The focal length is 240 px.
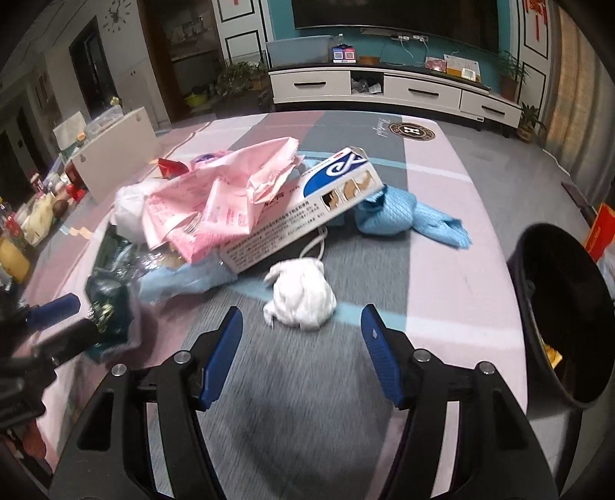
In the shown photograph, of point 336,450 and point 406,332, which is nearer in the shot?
point 336,450

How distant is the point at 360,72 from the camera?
1.313 meters

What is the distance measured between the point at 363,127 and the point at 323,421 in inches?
15.82

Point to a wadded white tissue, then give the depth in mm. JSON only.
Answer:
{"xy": [302, 298], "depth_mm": 147}

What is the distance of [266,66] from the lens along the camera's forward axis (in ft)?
4.783

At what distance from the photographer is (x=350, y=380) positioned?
0.423ft

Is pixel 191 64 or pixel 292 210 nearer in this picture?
pixel 292 210

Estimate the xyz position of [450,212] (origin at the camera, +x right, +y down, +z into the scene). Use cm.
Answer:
(15.1, -3.9, 20.9)

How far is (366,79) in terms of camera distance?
135.4 centimetres

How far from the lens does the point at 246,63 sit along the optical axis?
4.786 ft

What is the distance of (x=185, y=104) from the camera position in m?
2.287

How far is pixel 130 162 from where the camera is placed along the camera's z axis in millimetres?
361

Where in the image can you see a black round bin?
(557, 308)

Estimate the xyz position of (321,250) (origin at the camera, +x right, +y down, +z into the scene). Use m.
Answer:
(0.014, 0.000, 0.189)

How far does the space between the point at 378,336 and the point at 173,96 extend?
10.325 ft

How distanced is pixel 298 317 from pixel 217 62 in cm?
405.7

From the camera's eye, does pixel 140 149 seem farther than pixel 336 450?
Yes

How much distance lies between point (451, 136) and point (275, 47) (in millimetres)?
1417

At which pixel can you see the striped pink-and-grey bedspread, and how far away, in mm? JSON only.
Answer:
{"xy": [442, 185], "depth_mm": 238}

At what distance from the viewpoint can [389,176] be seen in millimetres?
256
